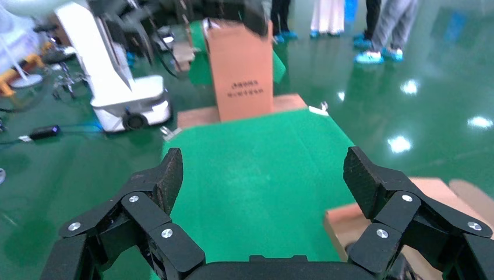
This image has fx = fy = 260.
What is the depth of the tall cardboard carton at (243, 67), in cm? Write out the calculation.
Physical span ≈ 37.9 cm
Opposite edges: (212, 73), (272, 63)
Span in pixels = sqrt((272 - 212)^2 + (73 - 63)^2) = 61 px
Depth = focal length * physical span / span in pixels = 260 * 37.9 / 61 = 161.5 cm
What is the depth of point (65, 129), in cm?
216.3
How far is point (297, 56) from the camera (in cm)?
301.7
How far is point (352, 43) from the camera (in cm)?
321.6
